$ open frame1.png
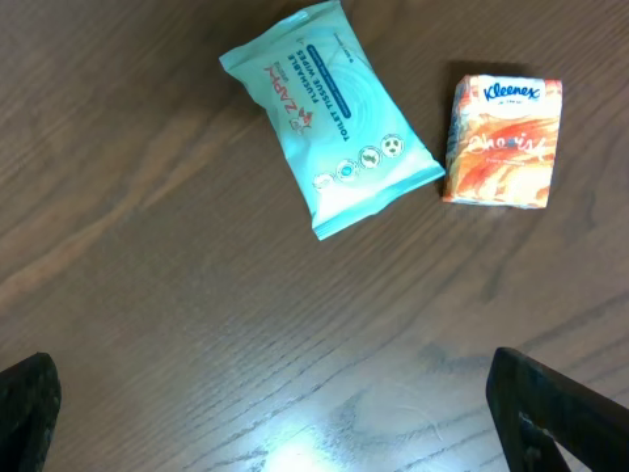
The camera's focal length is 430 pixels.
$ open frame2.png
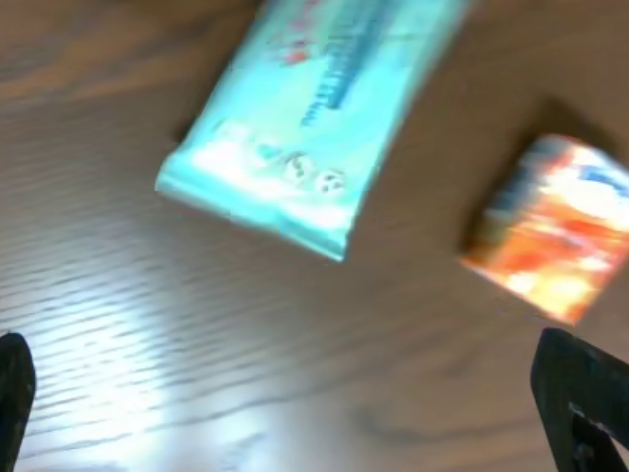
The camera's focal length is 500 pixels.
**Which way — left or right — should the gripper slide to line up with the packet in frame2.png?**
right

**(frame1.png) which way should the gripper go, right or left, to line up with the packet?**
right

